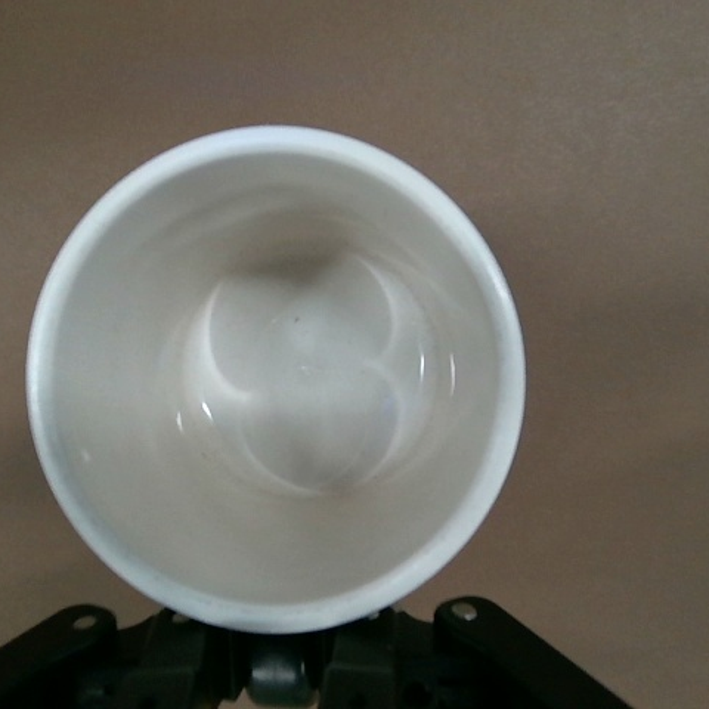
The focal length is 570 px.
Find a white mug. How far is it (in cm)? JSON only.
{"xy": [276, 365], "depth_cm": 18.8}
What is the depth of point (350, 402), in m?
0.188
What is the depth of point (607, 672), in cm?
21.7
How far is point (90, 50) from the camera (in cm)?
20.2
